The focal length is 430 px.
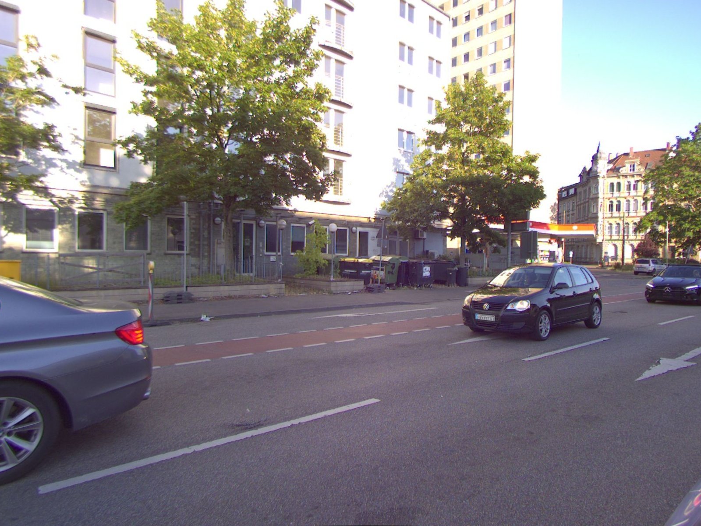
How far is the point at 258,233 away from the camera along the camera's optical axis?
22.1m

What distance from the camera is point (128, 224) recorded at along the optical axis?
15.2 m

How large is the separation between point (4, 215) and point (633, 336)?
19316 mm

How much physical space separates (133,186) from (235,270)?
4.85 meters

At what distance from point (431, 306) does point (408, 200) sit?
9331 mm

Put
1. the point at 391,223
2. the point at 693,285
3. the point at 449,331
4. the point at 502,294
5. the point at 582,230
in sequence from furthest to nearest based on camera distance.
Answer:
the point at 582,230
the point at 391,223
the point at 693,285
the point at 449,331
the point at 502,294

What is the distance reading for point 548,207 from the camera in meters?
60.1

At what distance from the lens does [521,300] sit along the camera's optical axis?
8087mm

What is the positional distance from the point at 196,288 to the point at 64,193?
7.05m

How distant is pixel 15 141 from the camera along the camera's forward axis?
38.3 ft

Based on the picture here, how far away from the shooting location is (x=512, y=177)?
70.5 feet

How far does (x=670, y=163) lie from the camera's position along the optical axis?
47.4 meters

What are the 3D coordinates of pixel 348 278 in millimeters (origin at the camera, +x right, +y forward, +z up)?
(-78, 18643, -614)

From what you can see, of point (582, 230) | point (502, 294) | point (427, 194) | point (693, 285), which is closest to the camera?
point (502, 294)

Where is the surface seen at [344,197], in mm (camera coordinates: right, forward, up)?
(-319, 24877, 3576)

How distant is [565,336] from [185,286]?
35.7ft

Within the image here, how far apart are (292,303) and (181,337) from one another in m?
5.80

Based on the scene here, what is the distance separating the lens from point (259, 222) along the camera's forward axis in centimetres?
2195

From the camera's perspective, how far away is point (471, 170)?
21.7 m

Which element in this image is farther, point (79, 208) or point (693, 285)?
point (79, 208)

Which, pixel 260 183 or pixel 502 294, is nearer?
pixel 502 294

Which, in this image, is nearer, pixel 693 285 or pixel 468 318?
pixel 468 318

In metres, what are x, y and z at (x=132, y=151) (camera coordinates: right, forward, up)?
(-7.39, 15.11, 3.64)
